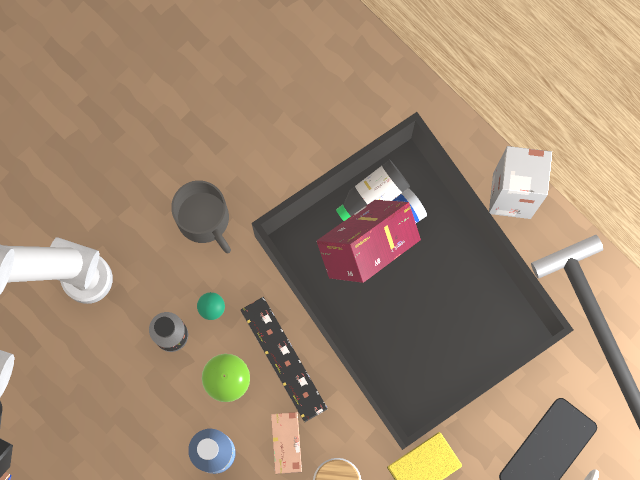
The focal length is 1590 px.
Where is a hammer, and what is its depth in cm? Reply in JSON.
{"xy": [592, 311], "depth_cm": 242.7}
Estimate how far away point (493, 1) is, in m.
3.291
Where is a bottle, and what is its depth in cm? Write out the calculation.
Pixel: (211, 451)
Edges: (205, 471), (218, 430)
Size in pixels = √((218 - 205)² + (471 - 430)²) = 43 px
Actual size ≈ 6.2 cm
Distance = focal length · actual size / size in pixels = 1590 · 6.2 / 43 = 229.3 cm
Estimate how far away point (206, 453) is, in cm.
226.3
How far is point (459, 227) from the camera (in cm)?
247.2
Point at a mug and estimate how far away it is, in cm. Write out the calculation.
Pixel: (201, 213)
Edges: (198, 180), (201, 242)
Size in pixels = √((201 - 198)² + (242 - 180)²) = 62 px
Actual size ≈ 9.5 cm
Distance = focal length · actual size / size in pixels = 1590 · 9.5 / 62 = 243.6 cm
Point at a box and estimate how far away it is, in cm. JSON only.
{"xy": [520, 182], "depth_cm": 228.9}
